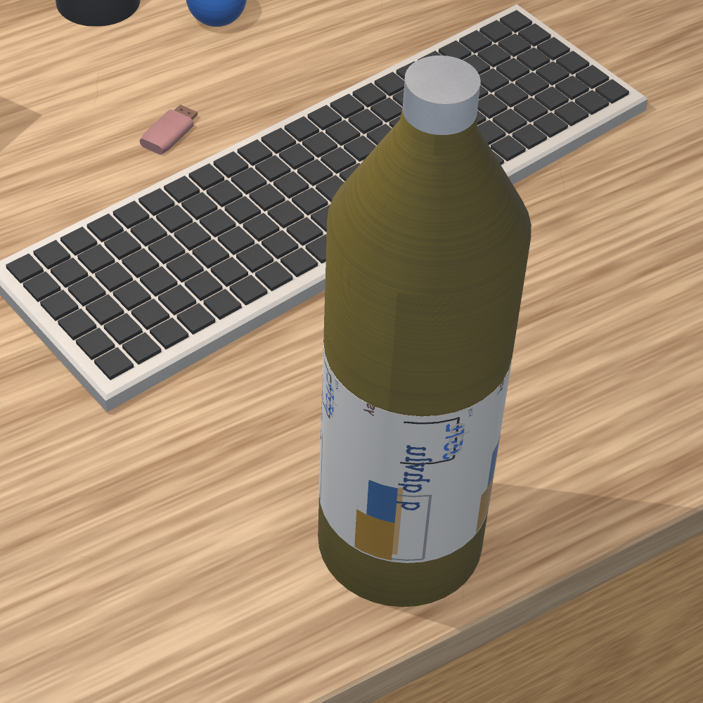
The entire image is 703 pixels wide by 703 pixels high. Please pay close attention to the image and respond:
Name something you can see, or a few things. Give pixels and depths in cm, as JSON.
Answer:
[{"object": "keyboard", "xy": [270, 211], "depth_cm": 103.0}]

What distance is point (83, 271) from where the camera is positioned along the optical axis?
3.252 feet

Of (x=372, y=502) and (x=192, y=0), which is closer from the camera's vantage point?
(x=372, y=502)

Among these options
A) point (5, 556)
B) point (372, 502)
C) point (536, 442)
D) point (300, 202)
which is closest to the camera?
point (372, 502)

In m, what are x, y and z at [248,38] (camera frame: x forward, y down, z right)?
(1.170, -0.220, -0.072)

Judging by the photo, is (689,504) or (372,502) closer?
(372,502)

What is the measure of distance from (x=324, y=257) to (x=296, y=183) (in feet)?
0.22

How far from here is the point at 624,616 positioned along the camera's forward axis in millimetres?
1801

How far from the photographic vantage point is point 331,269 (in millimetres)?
719

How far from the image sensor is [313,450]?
92.8 centimetres

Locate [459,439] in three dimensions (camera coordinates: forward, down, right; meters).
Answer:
(0.766, 0.040, 0.050)

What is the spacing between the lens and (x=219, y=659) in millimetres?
838

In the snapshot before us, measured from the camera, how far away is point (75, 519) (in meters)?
0.89

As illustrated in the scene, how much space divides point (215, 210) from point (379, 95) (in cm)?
15.1

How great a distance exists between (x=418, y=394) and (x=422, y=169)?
113 mm

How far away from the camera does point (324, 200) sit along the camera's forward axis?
3.407 ft

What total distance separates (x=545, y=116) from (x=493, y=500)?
30.6 cm

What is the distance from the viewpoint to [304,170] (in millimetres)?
1056
